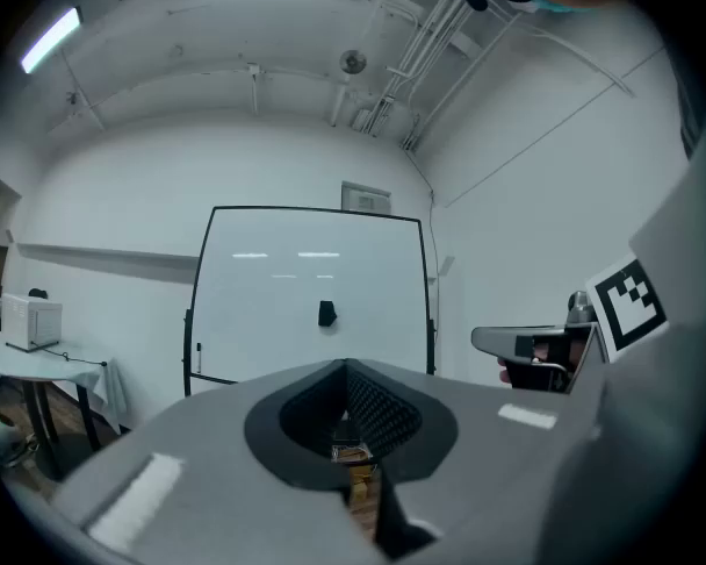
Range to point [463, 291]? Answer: ~129 centimeters.
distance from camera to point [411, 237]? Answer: ~95 centimeters.
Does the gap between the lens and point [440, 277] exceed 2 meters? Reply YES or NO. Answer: NO.
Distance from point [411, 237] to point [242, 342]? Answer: ~102 centimeters.
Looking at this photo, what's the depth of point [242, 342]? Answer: ~69 centimeters.
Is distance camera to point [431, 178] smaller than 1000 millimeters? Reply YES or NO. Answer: NO.
